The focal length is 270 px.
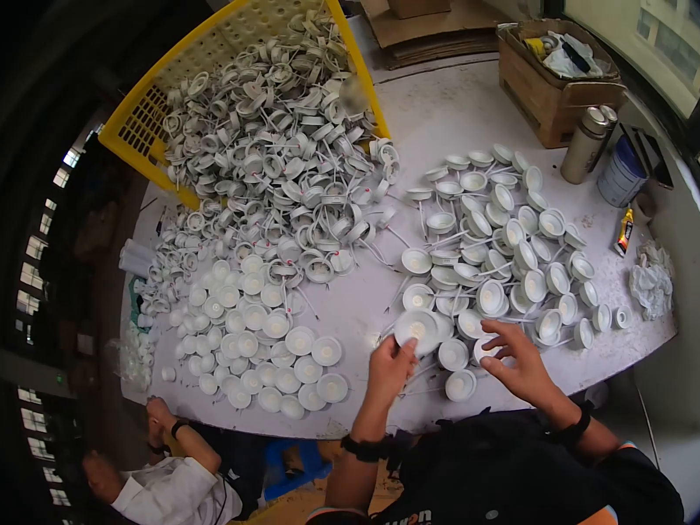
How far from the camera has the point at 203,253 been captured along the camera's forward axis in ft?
3.038

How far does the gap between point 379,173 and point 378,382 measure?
0.603 meters

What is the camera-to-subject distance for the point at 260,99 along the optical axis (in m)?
0.625

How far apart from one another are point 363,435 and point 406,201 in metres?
0.573

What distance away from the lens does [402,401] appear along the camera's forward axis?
21.39 inches

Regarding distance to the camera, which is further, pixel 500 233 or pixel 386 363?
pixel 500 233

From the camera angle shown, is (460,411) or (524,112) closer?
(460,411)

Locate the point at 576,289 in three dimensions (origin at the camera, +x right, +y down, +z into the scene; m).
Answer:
(0.538, 0.067, 0.471)

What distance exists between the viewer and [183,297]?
0.924 meters

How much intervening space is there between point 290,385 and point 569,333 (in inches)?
27.81

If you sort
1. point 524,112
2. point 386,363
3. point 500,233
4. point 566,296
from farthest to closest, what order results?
point 524,112
point 500,233
point 566,296
point 386,363

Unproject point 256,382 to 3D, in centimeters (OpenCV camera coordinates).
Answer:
(-26.7, 33.4, 66.7)

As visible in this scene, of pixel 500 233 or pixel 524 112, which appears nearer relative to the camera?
pixel 500 233

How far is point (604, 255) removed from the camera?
463 millimetres

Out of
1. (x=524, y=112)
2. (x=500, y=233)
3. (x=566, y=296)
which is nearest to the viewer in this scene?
(x=566, y=296)

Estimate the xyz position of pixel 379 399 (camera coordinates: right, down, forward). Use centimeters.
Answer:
(3.8, 19.2, 34.1)

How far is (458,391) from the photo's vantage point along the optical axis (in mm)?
490

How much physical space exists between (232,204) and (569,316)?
41.12 inches

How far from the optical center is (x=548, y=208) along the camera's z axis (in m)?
0.528

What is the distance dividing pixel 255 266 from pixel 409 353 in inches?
22.65

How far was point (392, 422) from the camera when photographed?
0.530 metres

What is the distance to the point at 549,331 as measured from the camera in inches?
17.23

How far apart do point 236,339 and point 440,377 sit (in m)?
0.535
